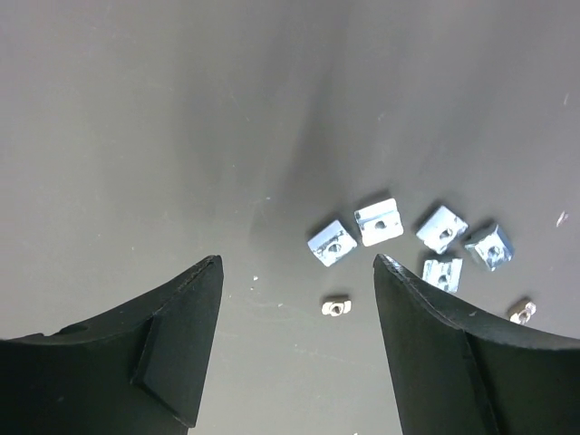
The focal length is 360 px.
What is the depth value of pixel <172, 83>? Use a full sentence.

The depth of pixel <172, 83> is 14.5cm.

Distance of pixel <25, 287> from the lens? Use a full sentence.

From the viewpoint of this photo, pixel <25, 287> is 18.5cm away.

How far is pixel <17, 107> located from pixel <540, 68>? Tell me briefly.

Straight-line distance, pixel <17, 107> to pixel <540, 68>: 21.9cm.

